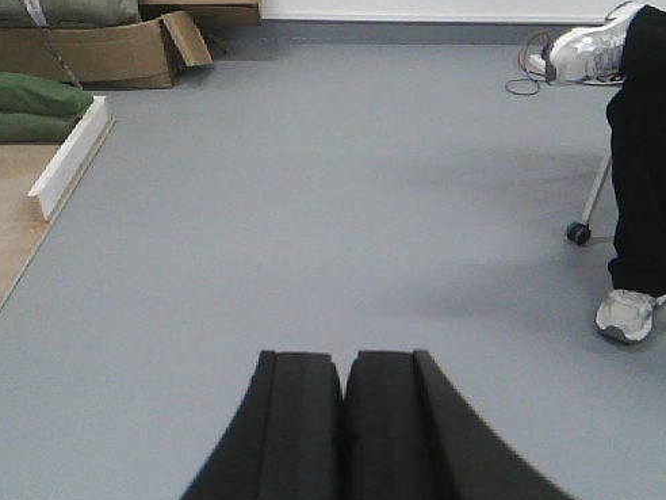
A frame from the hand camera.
<question>how much behind point (x=552, y=274) is point (x=326, y=159)</question>
<answer>48 centimetres</answer>
<question>Estimate depth: point (x=263, y=434).</question>
<answer>11 centimetres</answer>
<question>Compared with point (x=76, y=240), is point (x=466, y=23) farther from the camera? (Y/N)</question>
<answer>Y</answer>
<question>If you stretched a string from point (x=326, y=159) straight to point (x=466, y=23), how long would it be?</question>
<answer>128 centimetres</answer>
<question>How far is point (x=297, y=42) from where the picture was taken?</question>
<answer>303 centimetres</answer>
